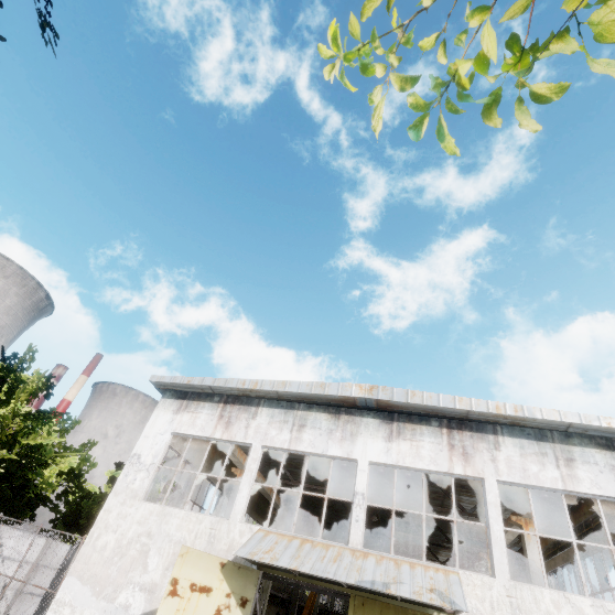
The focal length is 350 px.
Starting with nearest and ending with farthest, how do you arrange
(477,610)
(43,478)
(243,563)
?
(477,610) → (243,563) → (43,478)

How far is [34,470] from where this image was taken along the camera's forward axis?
18348mm

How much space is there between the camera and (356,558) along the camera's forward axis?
33.8ft

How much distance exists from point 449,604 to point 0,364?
18.4 meters

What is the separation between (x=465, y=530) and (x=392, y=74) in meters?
29.1

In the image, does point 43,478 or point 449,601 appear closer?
point 449,601

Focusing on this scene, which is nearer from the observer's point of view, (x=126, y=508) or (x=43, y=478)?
(x=126, y=508)

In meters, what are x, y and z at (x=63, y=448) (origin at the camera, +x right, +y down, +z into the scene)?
(-13.77, 7.93, 20.15)

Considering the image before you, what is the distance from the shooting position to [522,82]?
1.85 metres

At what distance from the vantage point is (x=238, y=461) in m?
16.7

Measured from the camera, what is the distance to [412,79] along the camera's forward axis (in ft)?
6.82

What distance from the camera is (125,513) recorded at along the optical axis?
42.5ft

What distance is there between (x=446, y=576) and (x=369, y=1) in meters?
12.4

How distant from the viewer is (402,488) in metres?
20.5

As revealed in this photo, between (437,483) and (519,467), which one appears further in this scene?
(437,483)

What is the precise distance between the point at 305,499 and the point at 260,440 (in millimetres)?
14344

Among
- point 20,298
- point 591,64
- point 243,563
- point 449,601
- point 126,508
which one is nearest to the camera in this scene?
point 591,64

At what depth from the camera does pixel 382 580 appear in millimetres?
9303

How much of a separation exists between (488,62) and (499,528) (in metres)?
12.7

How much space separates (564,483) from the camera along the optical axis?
11.0 metres

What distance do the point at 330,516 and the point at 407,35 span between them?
3316cm

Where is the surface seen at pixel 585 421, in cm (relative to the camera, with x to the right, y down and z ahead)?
(908, 371, 1149)

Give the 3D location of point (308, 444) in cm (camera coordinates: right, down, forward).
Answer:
(4, 517, 1337)
